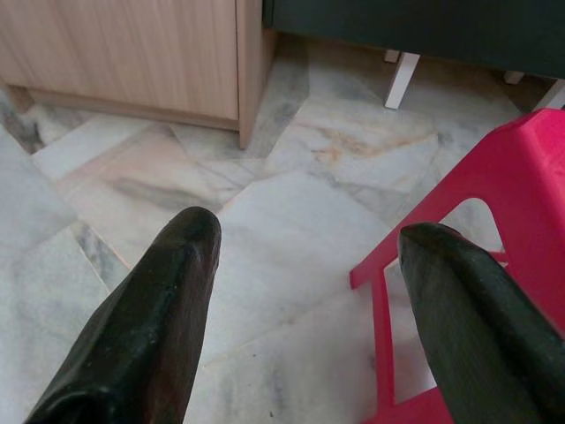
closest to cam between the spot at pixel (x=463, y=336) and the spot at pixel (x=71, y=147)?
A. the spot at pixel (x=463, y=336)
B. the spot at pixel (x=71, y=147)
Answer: A
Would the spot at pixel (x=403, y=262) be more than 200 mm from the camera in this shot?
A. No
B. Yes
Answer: A
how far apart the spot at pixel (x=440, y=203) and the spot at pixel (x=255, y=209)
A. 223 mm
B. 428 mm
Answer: B
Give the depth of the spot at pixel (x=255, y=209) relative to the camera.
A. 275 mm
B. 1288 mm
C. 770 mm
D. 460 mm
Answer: C
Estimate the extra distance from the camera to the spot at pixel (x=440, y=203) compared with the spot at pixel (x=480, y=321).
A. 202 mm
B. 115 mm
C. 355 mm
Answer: C
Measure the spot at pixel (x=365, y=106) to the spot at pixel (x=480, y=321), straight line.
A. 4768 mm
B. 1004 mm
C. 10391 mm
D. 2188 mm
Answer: B
